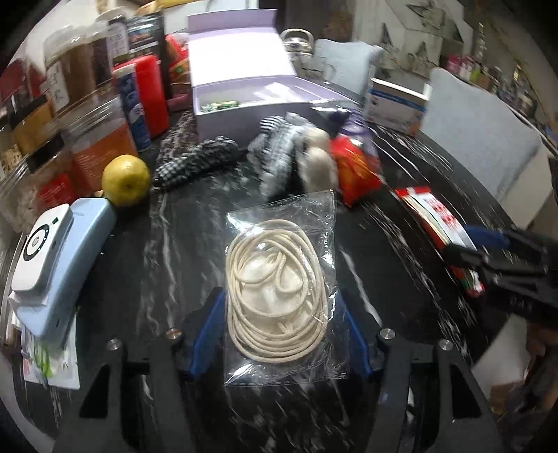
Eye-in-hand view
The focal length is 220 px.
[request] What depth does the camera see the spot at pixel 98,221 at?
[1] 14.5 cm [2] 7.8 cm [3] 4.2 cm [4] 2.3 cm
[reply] [1]
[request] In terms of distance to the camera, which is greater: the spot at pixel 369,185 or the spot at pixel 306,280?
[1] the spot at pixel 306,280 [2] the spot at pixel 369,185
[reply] [2]
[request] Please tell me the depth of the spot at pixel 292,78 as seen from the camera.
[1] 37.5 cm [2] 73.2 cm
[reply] [1]
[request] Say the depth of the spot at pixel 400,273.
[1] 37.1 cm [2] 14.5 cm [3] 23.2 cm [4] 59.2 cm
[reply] [2]
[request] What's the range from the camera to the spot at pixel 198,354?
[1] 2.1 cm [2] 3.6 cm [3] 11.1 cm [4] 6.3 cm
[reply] [4]
